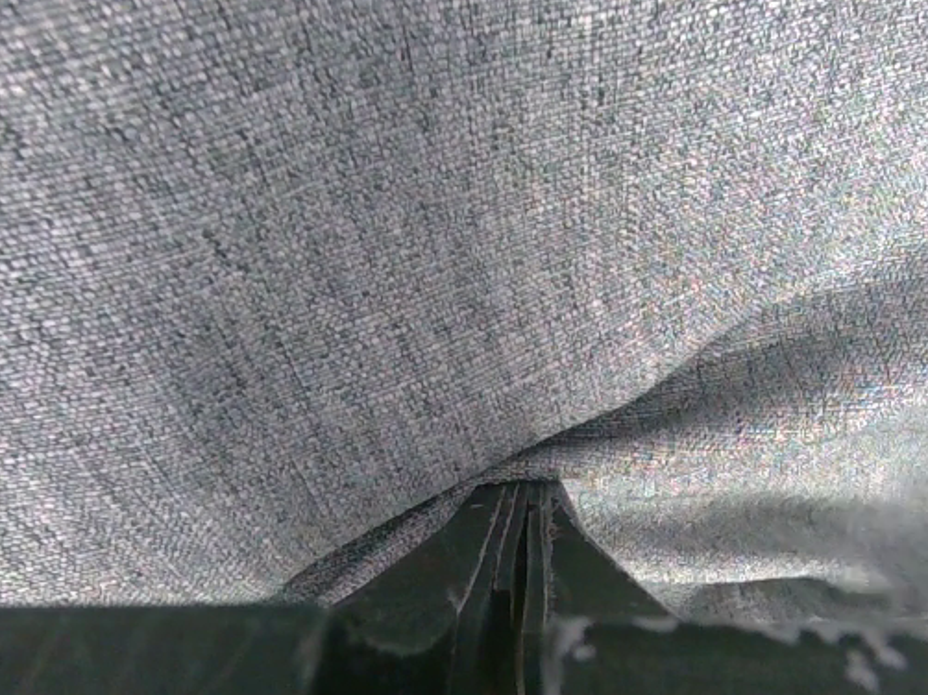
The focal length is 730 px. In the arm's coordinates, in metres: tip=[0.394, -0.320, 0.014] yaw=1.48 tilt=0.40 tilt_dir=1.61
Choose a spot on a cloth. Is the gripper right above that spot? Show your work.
Cloth: pixel (742, 244)
Spot straight below the gripper: (529, 479)
Error right in the image: about 0.041 m
Error up in the image: about 0.047 m
Image right, in the arm's axes = (cos(yaw), sin(yaw)) = (cos(1.48), sin(1.48)) = (0.091, 0.996)
Image up, in the arm's axes = (-sin(yaw), cos(yaw)) = (-0.996, 0.091)
Move = error right * image right + error up * image up = 0.041 * (0.091, 0.996) + 0.047 * (-0.996, 0.091) = (-0.043, 0.045) m
New position = tip + move = (0.394, -0.320) + (-0.043, 0.045) = (0.351, -0.275) m
Distance to move = sqrt((-0.043)^2 + 0.045^2) = 0.062 m
Lined up (within 0.02 m)? 0.062 >= 0.02, so no
